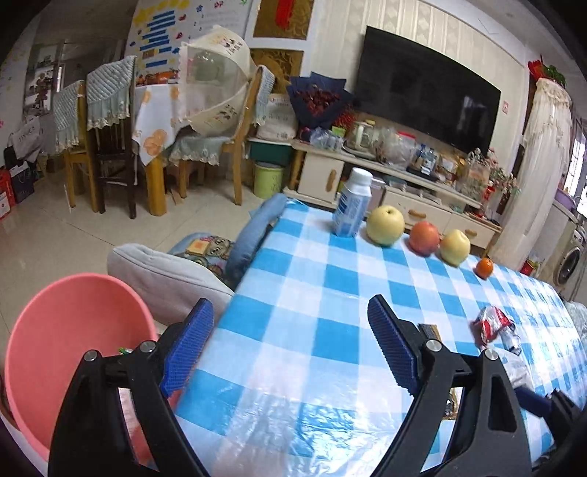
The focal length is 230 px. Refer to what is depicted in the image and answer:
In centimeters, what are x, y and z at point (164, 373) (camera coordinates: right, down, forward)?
(-4.3, 4.6, 5.9)

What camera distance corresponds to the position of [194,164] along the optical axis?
1566mm

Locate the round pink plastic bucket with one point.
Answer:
(69, 352)

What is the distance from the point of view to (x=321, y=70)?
1264mm

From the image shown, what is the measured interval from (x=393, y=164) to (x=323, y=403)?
4.616ft

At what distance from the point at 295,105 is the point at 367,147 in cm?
54.0

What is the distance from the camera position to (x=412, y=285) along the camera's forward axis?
1.147 ft

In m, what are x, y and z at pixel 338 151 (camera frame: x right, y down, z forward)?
(0.296, -0.543, 1.292)

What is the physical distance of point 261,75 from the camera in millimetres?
988

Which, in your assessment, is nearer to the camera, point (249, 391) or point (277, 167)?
point (249, 391)

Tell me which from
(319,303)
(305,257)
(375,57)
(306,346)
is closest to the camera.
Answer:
(306,346)

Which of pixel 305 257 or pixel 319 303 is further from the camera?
pixel 305 257

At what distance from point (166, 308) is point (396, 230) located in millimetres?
435

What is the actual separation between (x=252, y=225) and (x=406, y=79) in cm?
159.4

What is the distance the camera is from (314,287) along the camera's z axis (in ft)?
1.02

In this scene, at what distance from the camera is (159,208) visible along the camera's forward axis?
1.18 m

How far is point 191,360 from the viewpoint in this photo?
0.08 metres

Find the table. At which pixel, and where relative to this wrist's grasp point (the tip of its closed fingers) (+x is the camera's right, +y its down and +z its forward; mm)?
(323, 345), offset (38, 85, 103)

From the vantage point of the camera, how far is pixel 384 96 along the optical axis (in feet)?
4.08
